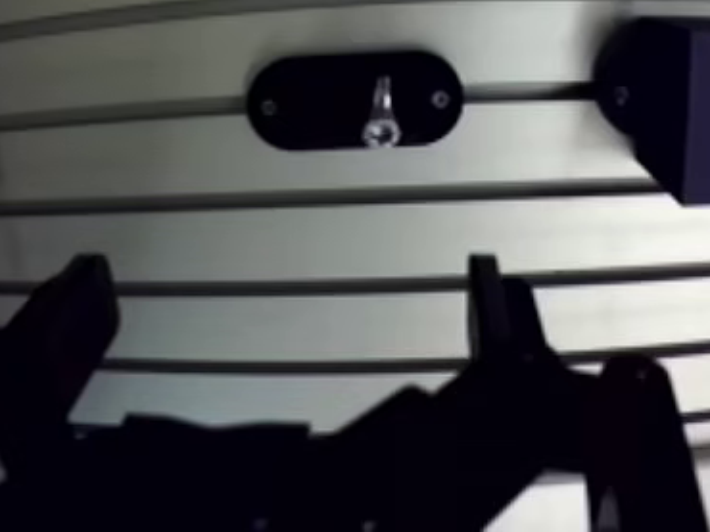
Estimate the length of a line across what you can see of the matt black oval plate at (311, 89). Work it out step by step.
Real span ≈ 10.2 cm
Opposite edges: (248, 104), (460, 96)
Span in pixels = √((460 − 248)² + (104 − 96)²) = 212 px
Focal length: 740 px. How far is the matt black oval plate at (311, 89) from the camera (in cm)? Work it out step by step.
Depth = focal length × real span / span in pixels = 740 × 10.2 / 212 = 35.6 cm
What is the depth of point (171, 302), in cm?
39.2
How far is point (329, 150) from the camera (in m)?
0.37
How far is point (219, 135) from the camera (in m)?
0.36
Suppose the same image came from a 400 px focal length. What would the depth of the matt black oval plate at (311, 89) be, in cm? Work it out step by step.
Depth = focal length × real span / span in pixels = 400 × 10.2 / 212 = 19.2 cm
